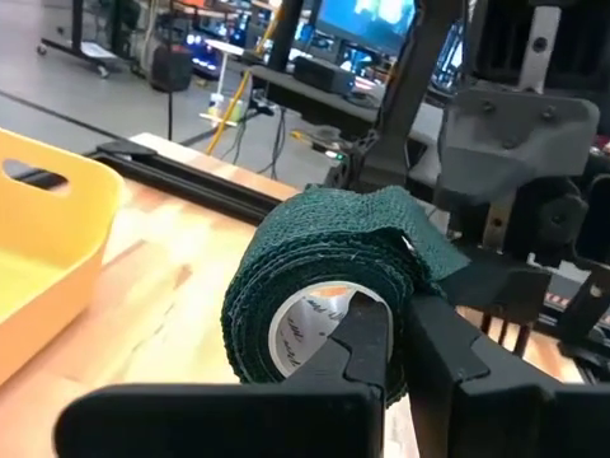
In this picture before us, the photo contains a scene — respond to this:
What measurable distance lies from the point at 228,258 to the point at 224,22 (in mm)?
4474

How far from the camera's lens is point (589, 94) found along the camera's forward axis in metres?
0.173

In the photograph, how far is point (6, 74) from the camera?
10.984 feet

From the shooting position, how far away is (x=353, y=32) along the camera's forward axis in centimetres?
90.9

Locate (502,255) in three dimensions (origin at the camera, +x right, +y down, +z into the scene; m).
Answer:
(0.095, 0.013, 0.189)

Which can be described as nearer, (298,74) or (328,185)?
(328,185)

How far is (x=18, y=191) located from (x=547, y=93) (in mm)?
423

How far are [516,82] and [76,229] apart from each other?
37.8 centimetres

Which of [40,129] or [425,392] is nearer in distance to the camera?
[425,392]

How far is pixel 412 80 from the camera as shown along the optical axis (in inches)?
19.35

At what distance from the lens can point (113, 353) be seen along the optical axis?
361 mm

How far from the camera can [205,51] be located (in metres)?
4.341

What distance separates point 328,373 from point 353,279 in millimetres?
37

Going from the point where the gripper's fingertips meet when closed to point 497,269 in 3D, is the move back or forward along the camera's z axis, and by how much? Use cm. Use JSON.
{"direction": "forward", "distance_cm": 6.0}

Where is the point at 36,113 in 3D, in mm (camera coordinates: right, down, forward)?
(-1805, -778, 2977)

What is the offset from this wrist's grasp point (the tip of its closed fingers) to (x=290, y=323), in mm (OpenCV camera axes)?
(-26, 5, 4)

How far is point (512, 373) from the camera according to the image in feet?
0.188

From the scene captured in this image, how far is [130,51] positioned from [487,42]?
4.683m

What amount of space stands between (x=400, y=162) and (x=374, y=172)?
0.040m

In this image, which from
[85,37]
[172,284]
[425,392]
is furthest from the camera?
[85,37]

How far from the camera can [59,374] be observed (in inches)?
13.03

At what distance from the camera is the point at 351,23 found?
894 mm

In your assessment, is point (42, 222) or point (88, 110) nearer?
point (42, 222)

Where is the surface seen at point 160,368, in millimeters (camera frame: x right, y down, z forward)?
(-120, 117, 359)

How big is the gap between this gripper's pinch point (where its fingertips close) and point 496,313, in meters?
0.099

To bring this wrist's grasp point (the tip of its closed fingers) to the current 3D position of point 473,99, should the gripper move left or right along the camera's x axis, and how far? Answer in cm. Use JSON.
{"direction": "right", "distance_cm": 5.0}

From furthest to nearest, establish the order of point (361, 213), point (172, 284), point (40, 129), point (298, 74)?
1. point (40, 129)
2. point (298, 74)
3. point (172, 284)
4. point (361, 213)
